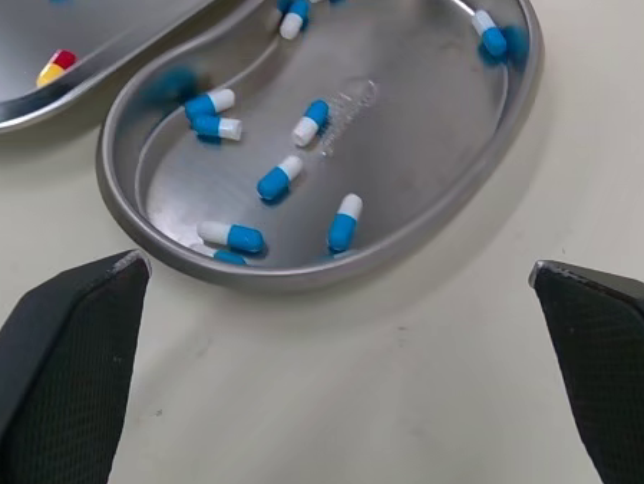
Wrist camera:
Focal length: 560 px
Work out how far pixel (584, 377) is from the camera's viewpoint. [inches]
3.5
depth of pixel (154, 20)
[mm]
209
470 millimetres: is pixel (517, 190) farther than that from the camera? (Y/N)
N.
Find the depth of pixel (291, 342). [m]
0.172
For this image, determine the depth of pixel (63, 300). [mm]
72
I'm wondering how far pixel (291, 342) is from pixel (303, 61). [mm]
118
